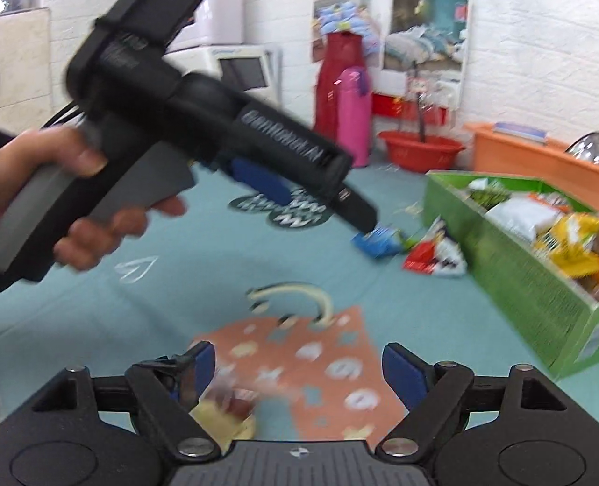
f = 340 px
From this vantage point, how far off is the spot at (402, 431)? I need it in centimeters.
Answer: roughly 5.9 cm
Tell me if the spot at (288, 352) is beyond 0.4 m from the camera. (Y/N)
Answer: N
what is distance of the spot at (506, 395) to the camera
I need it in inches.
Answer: roughly 2.6 in
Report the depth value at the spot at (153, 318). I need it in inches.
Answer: roughly 10.3 in
